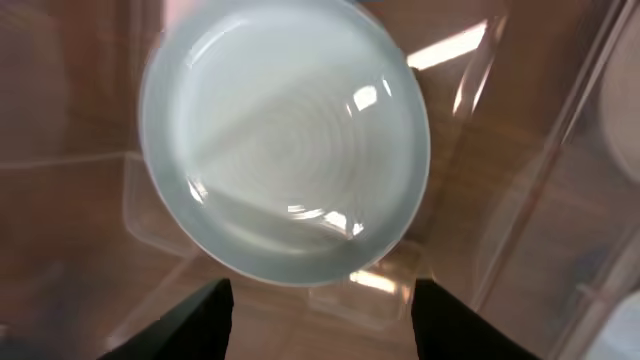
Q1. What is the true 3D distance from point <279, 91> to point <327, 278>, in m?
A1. 0.122 m

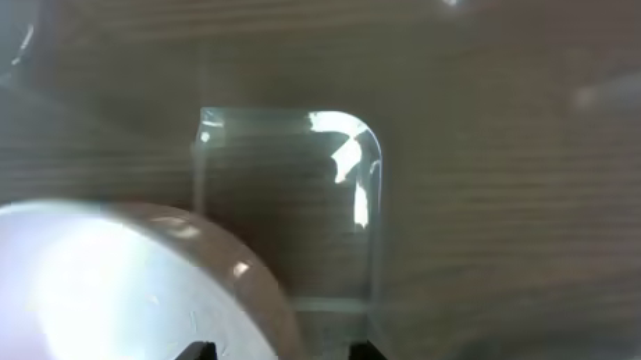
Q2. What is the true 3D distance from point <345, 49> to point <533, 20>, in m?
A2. 0.071 m

